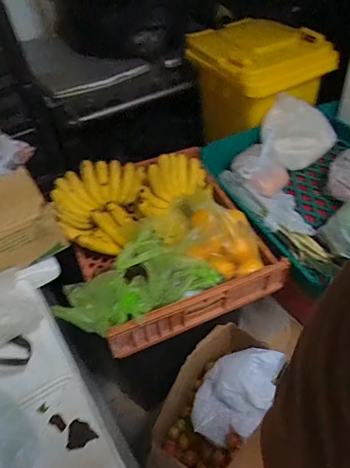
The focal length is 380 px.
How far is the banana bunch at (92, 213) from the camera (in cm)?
108.9
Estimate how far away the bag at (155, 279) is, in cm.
88.4
